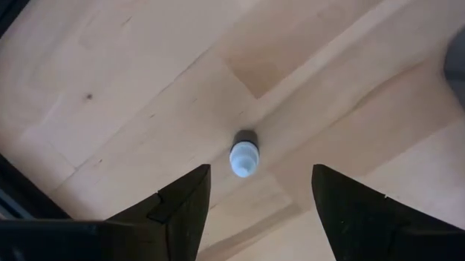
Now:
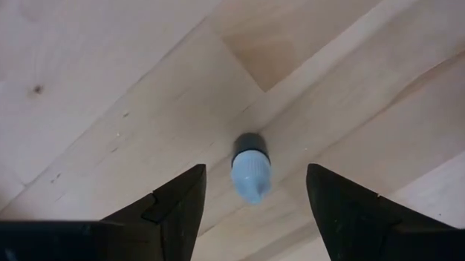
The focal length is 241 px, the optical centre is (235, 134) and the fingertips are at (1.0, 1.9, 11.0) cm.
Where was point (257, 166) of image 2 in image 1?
[250, 155]
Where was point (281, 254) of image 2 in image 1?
[270, 229]
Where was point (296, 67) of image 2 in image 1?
[279, 81]
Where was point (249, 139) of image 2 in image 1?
[245, 134]
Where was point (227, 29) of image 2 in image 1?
[228, 53]
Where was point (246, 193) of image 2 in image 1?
[241, 178]
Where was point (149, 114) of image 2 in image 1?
[169, 116]
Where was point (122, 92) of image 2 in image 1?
[149, 99]
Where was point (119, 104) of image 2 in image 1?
[146, 108]
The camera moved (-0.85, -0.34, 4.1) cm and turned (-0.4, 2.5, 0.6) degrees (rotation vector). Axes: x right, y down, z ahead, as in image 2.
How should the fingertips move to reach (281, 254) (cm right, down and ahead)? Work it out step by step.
In image 1: (270, 229)
Lens distortion: small
With the camera's turn undone = (270, 229) rotated by (0.4, -2.5, -0.6) degrees = (260, 226)
Disparity in y = 226 - 254 = -28 px
Pixels from centre = 226 - 134 = 92 px
Depth = (focal length * move down - pixels from centre * move ahead) / disparity = (241 * (-0.34) - 92 * 4.1) / (-28) = (-81.94 - 377.2) / (-28) = -459.14 / (-28) = 16.4 cm
Right of the camera = (x - centre x) * depth / focal length = (281 - 235) * 16.4 / 241 = 3.1 cm
Down from the camera = (y - centre y) * depth / focal length = (254 - 134) * 16.4 / 241 = 8.2 cm
From the fingertips = (right, down, depth) - fingertips = (3.1, 8.2, 16.4) - (1.0, 1.9, 11.0) = (2.1, 6.3, 5.4) cm
Would the fingertips close on that exact spot? no
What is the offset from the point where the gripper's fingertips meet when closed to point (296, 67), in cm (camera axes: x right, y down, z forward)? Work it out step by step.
In image 1: (279, 81)
Lens distortion: small
With the camera's turn undone = (279, 81) rotated by (0.4, -2.5, -0.6) degrees = (268, 79)
Disparity in x = 268 - 296 = -28 px
Pixels from centre = 268 - 235 = 33 px
Depth = (focal length * move right - pixels from centre * move ahead) / disparity = (241 * (-0.85) - 33 * 4.1) / (-28) = (-204.85 - 135.3) / (-28) = -340.15 / (-28) = 12.1 cm
Right of the camera = (x - centre x) * depth / focal length = (296 - 235) * 12.1 / 241 = 3.1 cm
Down from the camera = (y - centre y) * depth / focal length = (67 - 134) * 12.1 / 241 = -3.4 cm
From the fingertips = (right, down, depth) - fingertips = (3.1, -3.4, 12.1) - (1.0, 1.9, 11.0) = (2.1, -5.3, 1.1) cm
Would the fingertips close on that exact spot? no
